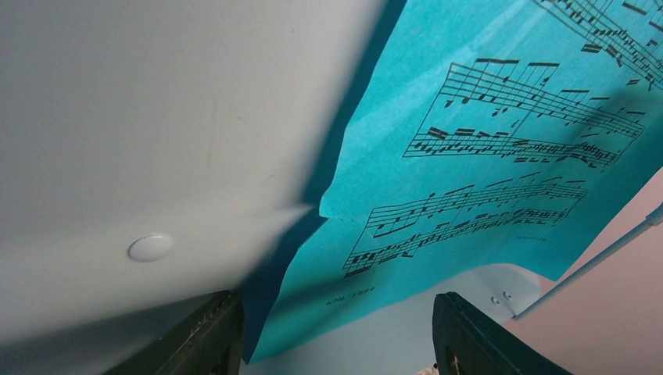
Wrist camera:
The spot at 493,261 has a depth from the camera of 20.6 centimetres.
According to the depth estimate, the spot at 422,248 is 12.7 centimetres from the camera.
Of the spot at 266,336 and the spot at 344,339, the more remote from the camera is the spot at 344,339.
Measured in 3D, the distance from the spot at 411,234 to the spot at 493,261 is 12.1 centimetres.
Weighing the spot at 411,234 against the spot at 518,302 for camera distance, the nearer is the spot at 411,234.
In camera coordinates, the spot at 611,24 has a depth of 9.8 centimetres.
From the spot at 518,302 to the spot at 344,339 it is 12.3 centimetres.
